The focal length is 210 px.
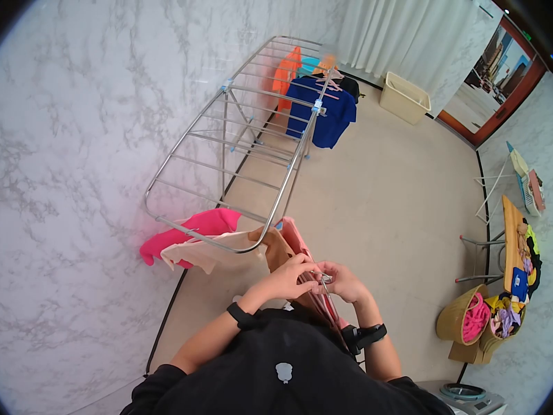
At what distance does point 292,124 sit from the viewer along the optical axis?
147.1 centimetres

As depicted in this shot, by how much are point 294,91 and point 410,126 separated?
1.798 metres

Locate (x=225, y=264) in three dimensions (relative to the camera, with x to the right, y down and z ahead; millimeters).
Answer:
(-326, 367, 1307)

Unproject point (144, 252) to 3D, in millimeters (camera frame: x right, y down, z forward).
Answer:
(-536, 174, 728)

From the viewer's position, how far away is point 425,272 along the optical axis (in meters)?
1.548

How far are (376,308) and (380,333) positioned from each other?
59 millimetres

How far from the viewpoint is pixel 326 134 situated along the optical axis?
1465 mm

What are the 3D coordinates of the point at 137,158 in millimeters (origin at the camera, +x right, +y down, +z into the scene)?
(-481, -179, 613)

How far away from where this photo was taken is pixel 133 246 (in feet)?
2.423

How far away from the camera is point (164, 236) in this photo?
27.11 inches

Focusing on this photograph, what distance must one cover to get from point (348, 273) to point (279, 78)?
1341mm

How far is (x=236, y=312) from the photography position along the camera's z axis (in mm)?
369

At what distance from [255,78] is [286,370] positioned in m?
1.522

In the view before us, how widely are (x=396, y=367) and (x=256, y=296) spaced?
1.127ft

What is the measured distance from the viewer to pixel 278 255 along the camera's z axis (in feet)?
2.204

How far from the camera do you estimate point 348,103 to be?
1.164 metres

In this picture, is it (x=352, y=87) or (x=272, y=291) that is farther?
(x=352, y=87)

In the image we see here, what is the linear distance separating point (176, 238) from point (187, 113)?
528 mm

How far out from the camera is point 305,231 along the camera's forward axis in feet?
5.336
